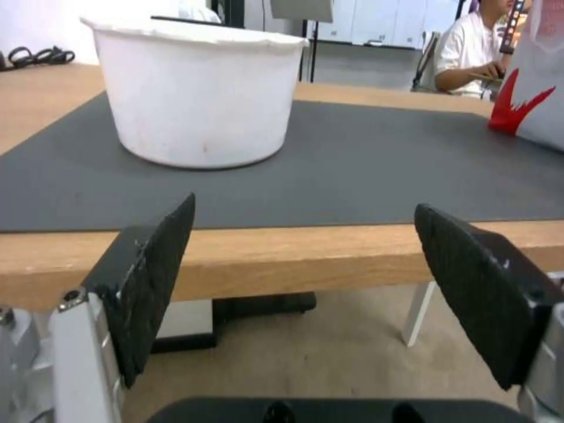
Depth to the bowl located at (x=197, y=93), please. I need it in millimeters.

251 millimeters or so.

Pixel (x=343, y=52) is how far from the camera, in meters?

Roughly 3.010 meters from the viewpoint.

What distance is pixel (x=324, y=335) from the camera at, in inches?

About 47.6 inches.

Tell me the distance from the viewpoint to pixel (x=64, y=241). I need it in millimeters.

Roughly 196 millimeters from the viewpoint.

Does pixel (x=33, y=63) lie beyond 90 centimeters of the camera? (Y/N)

N

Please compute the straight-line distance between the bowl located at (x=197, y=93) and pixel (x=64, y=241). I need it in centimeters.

Roughly 13.3 centimeters.

